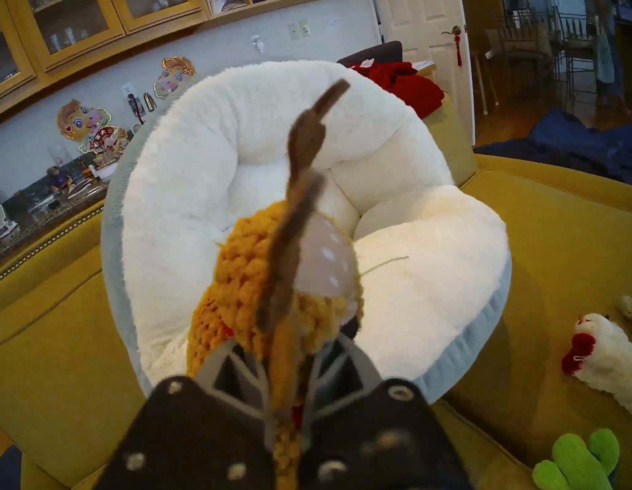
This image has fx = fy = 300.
The picture puts the point at (x=54, y=86) at a depth of 1119 mm.
Looking at the point at (x=485, y=338) and the point at (x=61, y=51), the one further back is the point at (x=61, y=51).
The point at (x=355, y=428) has a depth from the camera of 69 mm.
From where the picture was taken, the point at (x=457, y=55) is about 2100 mm away.
The point at (x=163, y=350) is at a depth of 226 mm.
The point at (x=182, y=299) appears at a camera distance of 247 mm.
